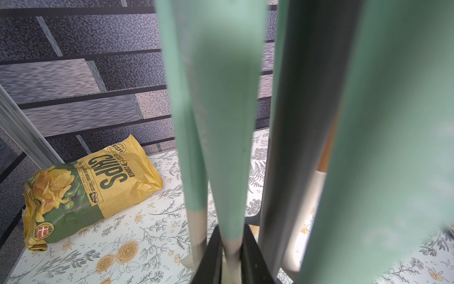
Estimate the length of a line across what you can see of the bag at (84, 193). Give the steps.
Physical size: about 15.3 cm
Endpoints: (69, 163), (98, 221)
Size in the image = sqrt((98 - 69)^2 + (221 - 163)^2) = 65 px
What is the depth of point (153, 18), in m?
0.396
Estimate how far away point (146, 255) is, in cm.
31.7
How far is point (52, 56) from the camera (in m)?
0.374
